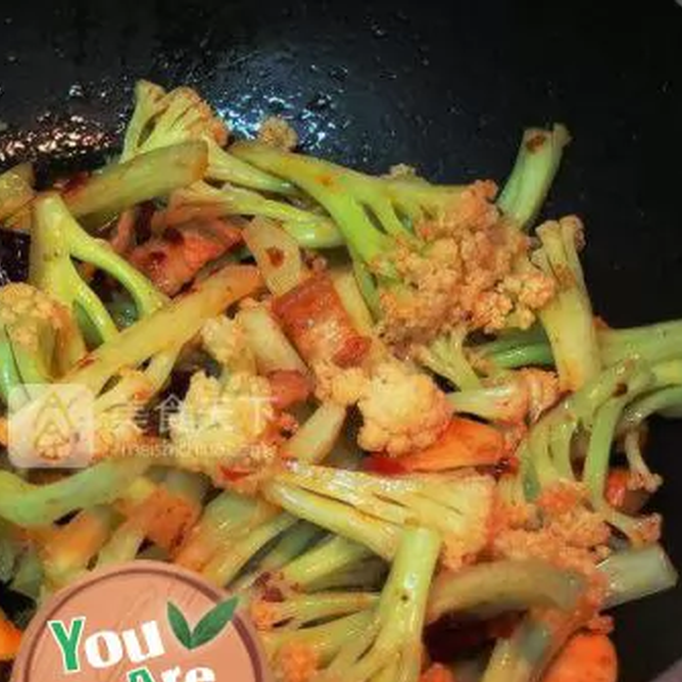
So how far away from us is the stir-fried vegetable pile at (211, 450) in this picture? About 0.386 metres
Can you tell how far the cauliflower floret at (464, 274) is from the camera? About 0.415 metres
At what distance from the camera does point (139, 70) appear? About 0.483 metres
